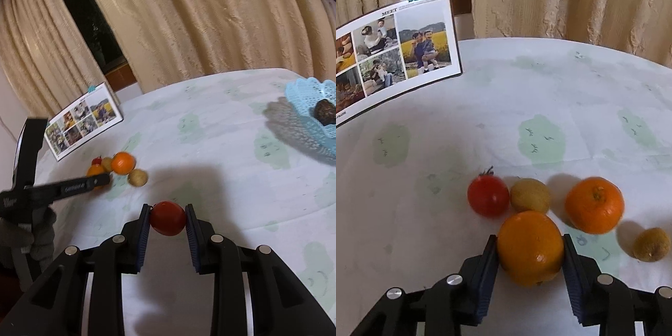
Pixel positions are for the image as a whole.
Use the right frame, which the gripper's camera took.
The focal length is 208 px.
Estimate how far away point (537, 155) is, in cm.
17.7
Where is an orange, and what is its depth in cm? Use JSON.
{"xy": [529, 247], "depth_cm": 9.8}
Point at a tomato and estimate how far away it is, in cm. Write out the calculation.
Location: (488, 195)
Endpoints: (475, 178), (502, 214)
Apparent size = sqrt((502 - 475)**2 + (214 - 178)**2) = 45 px
Real size ~ 2.9 cm
Distance = focal length * real size / apparent size = 208 * 2.9 / 45 = 13.4 cm
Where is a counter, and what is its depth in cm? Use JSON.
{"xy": [599, 99], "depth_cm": 24.5}
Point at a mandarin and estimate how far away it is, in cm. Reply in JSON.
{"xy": [594, 204], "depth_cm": 11.9}
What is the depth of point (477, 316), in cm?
6.5
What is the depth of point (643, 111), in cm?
24.3
